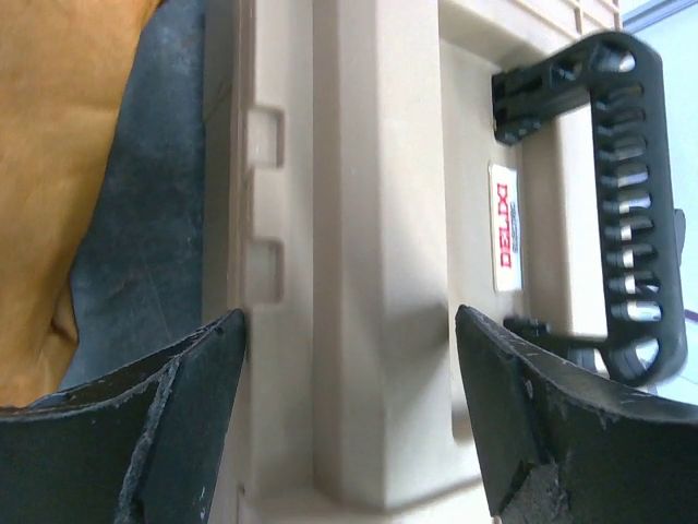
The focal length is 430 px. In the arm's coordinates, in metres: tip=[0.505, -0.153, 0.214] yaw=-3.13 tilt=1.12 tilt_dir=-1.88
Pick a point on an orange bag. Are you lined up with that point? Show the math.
Orange bag: at (67, 49)
Going straight down, the gripper lands at: (349, 319)
Offset right in the image: about -0.090 m
Offset up in the image: about 0.080 m
Image right, in the arm's axes = (cos(yaw), sin(yaw)) = (cos(-3.13), sin(-3.13)) = (-1.000, -0.012)
Image up, in the arm's axes = (-sin(yaw), cos(yaw)) = (0.012, -1.000)
Move = offset right * image right + offset up * image up = -0.090 * (-1.000, -0.012) + 0.080 * (0.012, -1.000) = (0.091, -0.079) m
Target = tip + move = (0.505, -0.153) + (0.091, -0.079) = (0.596, -0.232) m
Distance to move = sqrt(0.091^2 + (-0.079)^2) = 0.121 m
Lined up (within 0.02 m)? 0.121 >= 0.02, so no
